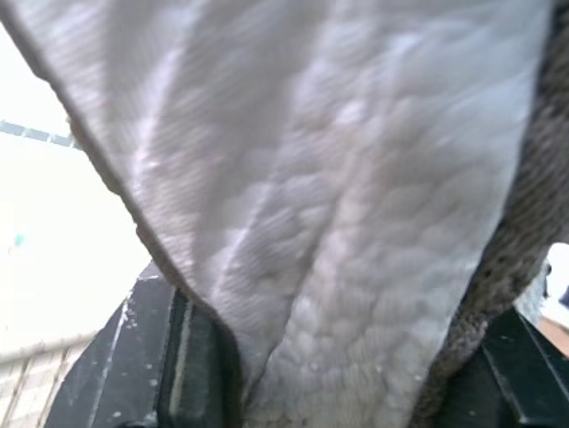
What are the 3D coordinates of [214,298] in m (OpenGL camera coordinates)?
(-0.008, -0.010, -0.064)

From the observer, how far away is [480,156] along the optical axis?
55 millimetres

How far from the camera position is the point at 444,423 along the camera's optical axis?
7.1 centimetres

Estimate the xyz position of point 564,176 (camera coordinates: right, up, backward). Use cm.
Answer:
(3.0, 0.4, -5.8)

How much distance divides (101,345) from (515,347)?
1.99 inches

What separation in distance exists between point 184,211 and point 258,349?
0.021 m

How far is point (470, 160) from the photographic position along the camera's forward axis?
0.055 meters

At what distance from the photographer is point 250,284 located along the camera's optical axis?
0.063 metres

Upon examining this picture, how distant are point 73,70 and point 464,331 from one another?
5.3 centimetres

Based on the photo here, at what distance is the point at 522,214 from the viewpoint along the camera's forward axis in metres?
0.058

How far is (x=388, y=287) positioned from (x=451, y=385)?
0.064 feet

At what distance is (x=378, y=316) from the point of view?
6.1 centimetres

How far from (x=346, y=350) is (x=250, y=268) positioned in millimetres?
15

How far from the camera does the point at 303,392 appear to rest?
0.226ft

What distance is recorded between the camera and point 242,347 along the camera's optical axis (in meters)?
0.068

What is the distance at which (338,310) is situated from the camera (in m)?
0.062

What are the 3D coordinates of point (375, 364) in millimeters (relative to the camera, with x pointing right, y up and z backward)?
(11, -18, -64)

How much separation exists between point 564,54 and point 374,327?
0.035 metres
